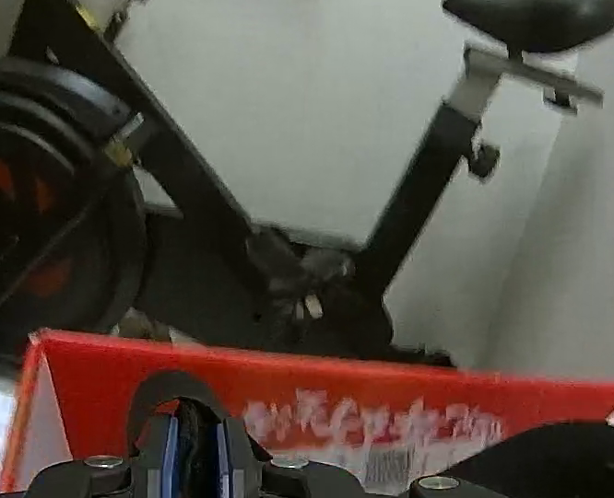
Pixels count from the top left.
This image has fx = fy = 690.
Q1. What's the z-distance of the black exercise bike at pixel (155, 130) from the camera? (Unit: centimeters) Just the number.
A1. 93.3

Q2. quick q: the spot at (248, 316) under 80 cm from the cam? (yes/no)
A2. No.

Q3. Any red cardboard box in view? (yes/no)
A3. Yes.

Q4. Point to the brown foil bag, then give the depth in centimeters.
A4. Not in frame.

